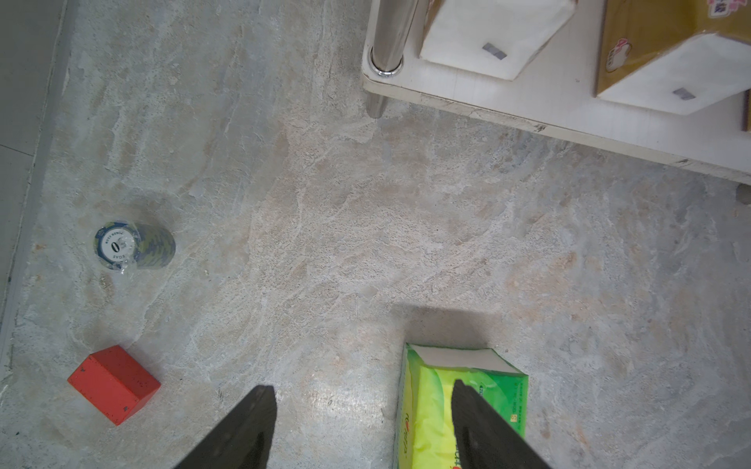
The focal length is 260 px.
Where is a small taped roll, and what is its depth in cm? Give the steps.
Location: (126, 243)
Edge pixels: (134, 223), (134, 263)
Span in pixels = 263 - 223 = 40 px
Real span ~ 3.1 cm
Distance from the camera = focal length * real span / span in pixels = 260 * 3.1 / 40 = 20.1 cm
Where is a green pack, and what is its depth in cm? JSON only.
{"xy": [434, 367], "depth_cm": 21.7}
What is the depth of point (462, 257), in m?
0.28
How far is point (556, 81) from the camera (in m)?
0.23
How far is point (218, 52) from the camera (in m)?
0.27
